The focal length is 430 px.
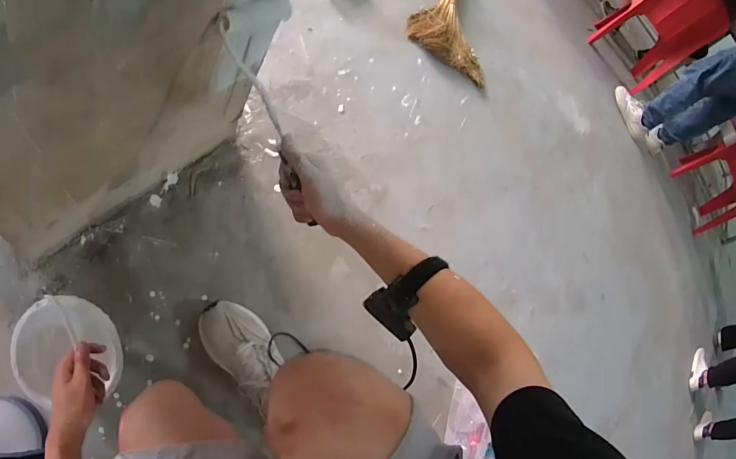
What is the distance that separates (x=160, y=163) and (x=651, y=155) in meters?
2.332

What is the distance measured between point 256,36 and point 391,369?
66.7 cm

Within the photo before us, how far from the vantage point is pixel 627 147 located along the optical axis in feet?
5.994

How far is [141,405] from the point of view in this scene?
0.396 metres

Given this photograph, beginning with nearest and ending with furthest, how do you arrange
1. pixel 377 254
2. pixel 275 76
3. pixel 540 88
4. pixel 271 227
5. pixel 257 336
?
pixel 377 254
pixel 257 336
pixel 271 227
pixel 275 76
pixel 540 88

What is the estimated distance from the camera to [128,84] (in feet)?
1.342

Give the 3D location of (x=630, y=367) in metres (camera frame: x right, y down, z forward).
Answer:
(1.030, 0.504, 1.342)

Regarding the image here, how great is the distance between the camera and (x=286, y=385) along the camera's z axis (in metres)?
0.299

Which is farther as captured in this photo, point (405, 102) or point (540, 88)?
point (540, 88)

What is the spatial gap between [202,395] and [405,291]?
0.426m

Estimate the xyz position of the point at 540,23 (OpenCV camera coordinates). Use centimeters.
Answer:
(90.5, -100.7, 182.6)

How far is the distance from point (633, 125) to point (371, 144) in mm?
1649

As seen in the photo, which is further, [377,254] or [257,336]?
[257,336]

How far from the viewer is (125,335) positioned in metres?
0.635

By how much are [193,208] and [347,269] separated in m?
0.333

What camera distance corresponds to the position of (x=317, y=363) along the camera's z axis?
304 millimetres

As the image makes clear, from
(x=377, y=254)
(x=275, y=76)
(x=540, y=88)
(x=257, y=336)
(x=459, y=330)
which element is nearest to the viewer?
(x=459, y=330)

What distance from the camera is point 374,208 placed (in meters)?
0.967

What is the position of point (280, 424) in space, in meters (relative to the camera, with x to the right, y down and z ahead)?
(-0.056, 0.134, 0.266)

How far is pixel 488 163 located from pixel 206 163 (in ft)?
2.626

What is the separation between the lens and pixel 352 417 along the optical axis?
0.819 ft

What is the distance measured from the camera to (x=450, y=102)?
1.218 meters

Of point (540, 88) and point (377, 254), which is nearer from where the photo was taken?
point (377, 254)
